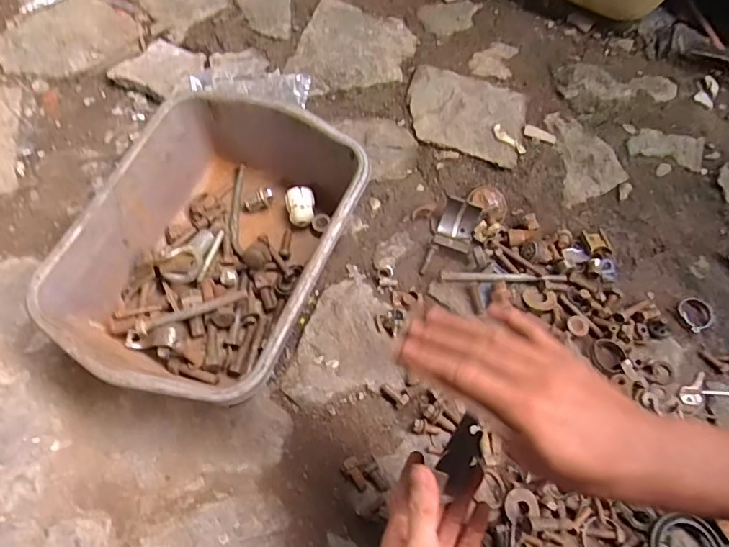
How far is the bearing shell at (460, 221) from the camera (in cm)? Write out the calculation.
Opposite edges: (465, 200), (448, 248)
Physical size ~ 6.7 cm
Size in pixels = sqrt((465 - 448)**2 + (248 - 200)**2) = 51 px
Focal length ~ 500 px
Depth = focal length * physical size / size in pixels = 500 * 6.7 / 51 = 65.7 cm
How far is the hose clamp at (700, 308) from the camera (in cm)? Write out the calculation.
Opposite edges: (685, 298), (707, 328)
Physical size ~ 4.7 cm
Size in pixels = sqrt((707 - 685)**2 + (328 - 298)**2) = 37 px
Depth = focal length * physical size / size in pixels = 500 * 4.7 / 37 = 63.5 cm
